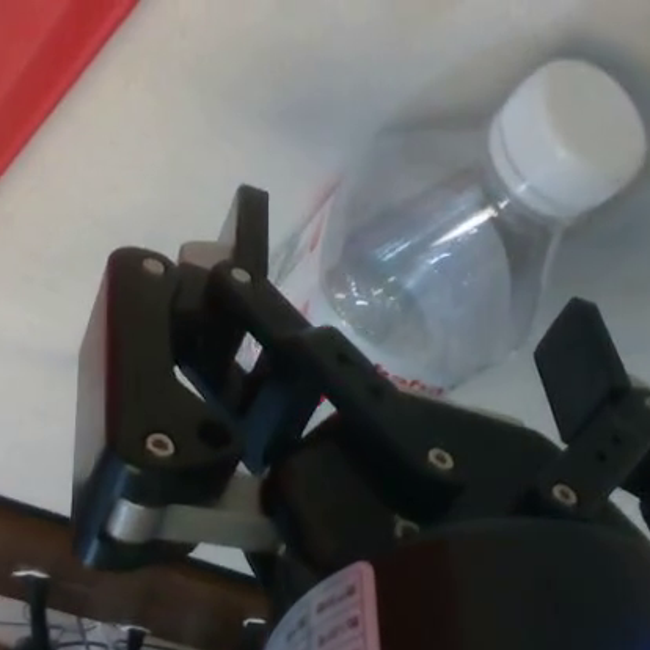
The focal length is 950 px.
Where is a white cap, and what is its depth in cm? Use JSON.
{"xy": [570, 134], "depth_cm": 20.5}
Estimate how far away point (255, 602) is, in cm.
103.0
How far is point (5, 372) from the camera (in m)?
0.46
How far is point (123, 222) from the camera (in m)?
0.33
